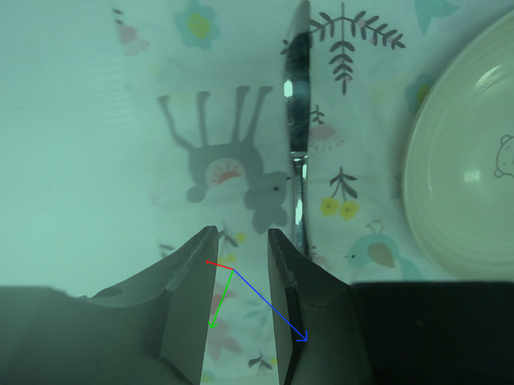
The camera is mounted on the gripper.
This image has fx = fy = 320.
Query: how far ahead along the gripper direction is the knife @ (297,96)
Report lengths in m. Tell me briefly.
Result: 0.092 meters forward.
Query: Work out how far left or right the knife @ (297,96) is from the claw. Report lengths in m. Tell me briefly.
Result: For the knife @ (297,96): 0.033 meters to the right.
